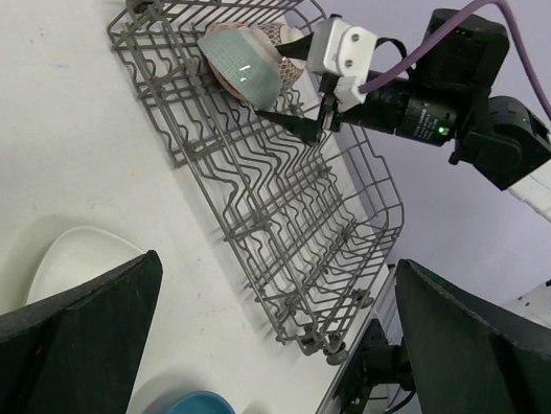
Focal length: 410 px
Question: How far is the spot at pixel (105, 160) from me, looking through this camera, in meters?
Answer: Roughly 0.411 m.

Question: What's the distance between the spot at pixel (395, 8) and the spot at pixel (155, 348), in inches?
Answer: Roughly 27.2 in.

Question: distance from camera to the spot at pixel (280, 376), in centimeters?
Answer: Roughly 53.3 cm.

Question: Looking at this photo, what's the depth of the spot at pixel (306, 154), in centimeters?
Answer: Roughly 72.2 cm.

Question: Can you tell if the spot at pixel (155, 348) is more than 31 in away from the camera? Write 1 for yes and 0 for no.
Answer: 0

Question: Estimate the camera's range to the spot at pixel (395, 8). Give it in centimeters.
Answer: Roughly 73.9 cm.

